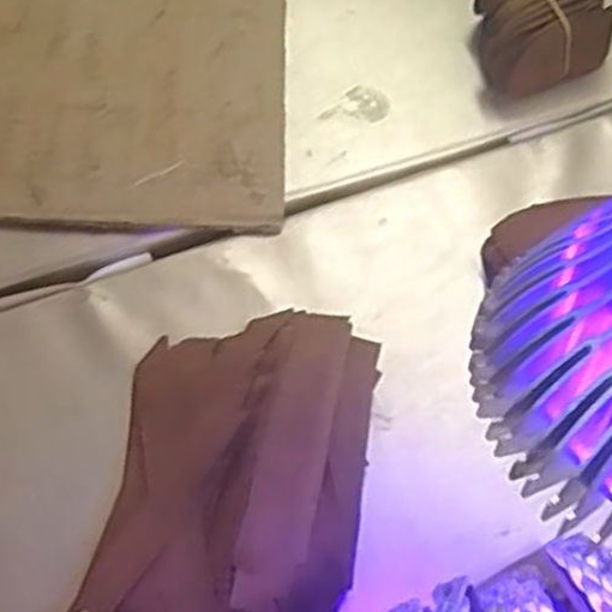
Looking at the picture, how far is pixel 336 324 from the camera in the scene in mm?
413

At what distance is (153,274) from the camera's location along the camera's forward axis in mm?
444

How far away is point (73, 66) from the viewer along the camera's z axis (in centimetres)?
48.6

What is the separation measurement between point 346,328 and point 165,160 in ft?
0.431

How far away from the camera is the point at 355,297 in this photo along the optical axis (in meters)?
0.436

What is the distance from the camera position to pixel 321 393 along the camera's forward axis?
1.286 ft

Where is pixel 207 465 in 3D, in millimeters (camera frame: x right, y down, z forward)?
(-40, 65, 377)

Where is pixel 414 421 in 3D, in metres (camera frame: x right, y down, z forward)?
(0.051, 0.053, 0.413)

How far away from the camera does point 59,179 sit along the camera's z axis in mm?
456

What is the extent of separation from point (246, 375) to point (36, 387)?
0.097 m

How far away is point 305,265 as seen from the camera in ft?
1.451

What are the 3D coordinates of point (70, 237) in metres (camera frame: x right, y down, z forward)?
(-0.114, -0.034, 0.453)

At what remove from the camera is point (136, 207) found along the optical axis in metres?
0.453

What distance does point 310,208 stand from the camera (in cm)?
46.1

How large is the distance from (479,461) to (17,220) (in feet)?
0.815
